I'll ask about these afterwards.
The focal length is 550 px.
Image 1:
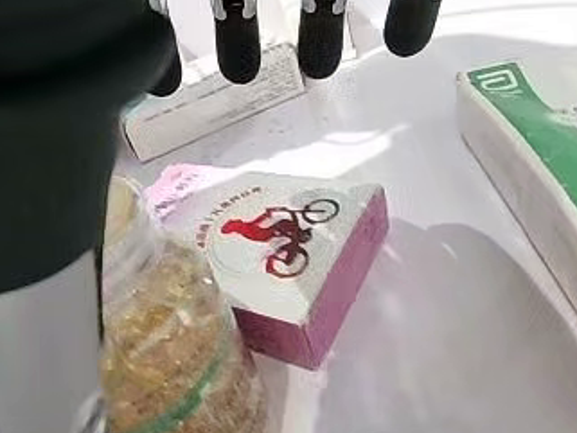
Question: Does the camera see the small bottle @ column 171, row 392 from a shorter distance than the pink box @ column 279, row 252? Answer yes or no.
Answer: Yes

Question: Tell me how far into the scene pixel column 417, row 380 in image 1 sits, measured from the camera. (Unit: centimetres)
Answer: About 17.6 cm

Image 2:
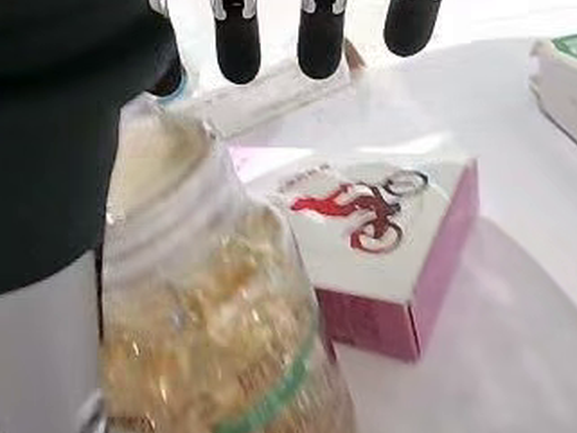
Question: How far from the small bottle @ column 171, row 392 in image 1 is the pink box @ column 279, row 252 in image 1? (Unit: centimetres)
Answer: About 7.2 cm

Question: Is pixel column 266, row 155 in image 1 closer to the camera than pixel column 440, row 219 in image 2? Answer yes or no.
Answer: No

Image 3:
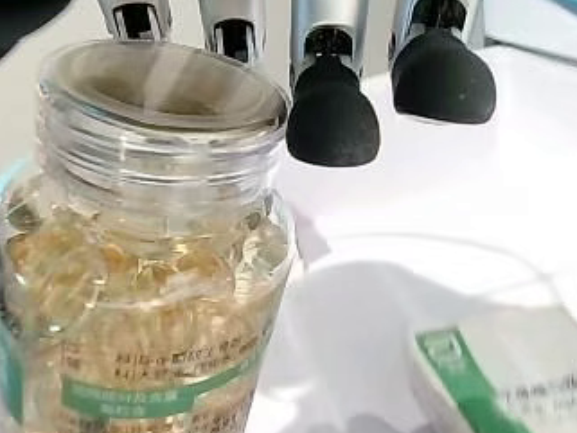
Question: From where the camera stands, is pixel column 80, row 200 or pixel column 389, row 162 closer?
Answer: Pixel column 80, row 200

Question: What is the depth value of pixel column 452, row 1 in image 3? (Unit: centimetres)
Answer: About 10.1 cm

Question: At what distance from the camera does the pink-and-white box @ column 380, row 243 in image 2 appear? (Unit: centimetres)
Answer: About 16.6 cm

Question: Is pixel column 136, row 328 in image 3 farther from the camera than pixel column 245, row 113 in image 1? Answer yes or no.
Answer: No

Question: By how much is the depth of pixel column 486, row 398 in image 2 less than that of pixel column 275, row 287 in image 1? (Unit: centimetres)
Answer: 4.3 cm

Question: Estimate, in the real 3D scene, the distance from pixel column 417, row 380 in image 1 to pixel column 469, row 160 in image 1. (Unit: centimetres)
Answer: About 11.8 cm

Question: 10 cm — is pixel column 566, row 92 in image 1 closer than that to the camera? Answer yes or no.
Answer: No

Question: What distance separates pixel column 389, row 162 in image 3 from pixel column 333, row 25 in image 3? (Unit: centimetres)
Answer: About 35.8 cm

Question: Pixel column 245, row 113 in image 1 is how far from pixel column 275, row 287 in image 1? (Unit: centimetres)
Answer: About 17.9 cm

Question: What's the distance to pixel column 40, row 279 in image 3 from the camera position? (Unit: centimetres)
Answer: About 8.4 cm

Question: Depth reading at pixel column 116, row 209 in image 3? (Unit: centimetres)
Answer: About 8.4 cm

